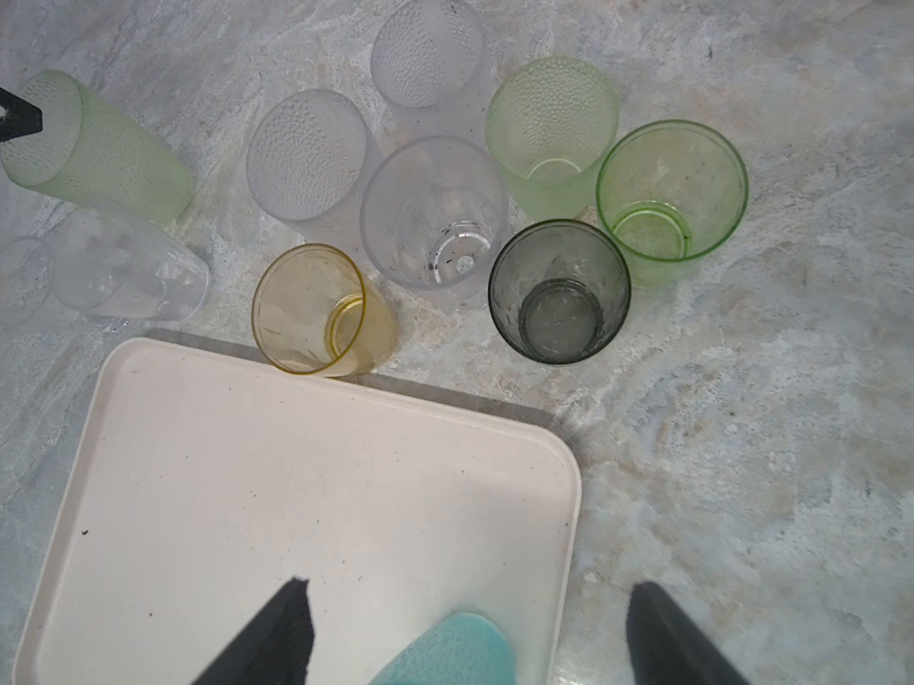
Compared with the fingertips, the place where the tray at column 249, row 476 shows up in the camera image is higher.
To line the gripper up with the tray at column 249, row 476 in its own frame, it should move 160 millimetres left and 151 millimetres down.
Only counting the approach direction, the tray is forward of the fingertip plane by 206 millimetres.
